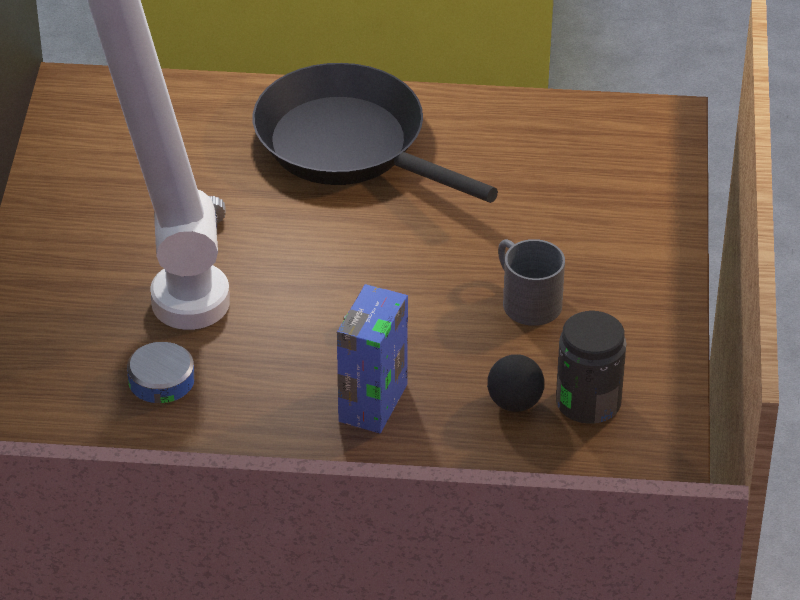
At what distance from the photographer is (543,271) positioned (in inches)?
140.10

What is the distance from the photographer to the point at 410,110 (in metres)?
3.803

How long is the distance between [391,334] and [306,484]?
47.5 centimetres

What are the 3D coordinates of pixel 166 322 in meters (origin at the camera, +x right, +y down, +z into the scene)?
(-0.306, 0.030, 3.517)

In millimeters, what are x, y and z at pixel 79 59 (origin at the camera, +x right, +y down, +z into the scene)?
(-615, -461, 5144)

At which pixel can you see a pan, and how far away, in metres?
[348, 127], 3.814 metres

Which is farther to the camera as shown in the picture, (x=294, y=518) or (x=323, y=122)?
(x=323, y=122)

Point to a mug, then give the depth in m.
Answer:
[532, 280], 3.471 m

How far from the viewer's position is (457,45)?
16.355 ft

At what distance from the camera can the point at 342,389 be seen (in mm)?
3355

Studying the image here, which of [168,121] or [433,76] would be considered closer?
[168,121]

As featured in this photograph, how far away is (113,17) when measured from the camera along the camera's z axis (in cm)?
317.9

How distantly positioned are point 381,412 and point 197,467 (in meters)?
0.532

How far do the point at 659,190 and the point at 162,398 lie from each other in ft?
2.570

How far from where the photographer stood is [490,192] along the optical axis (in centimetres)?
361.1

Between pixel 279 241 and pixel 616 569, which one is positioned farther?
pixel 279 241

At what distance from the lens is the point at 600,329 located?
3.337 meters

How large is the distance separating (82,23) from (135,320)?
180.6 cm

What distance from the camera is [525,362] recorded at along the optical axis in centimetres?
337.6
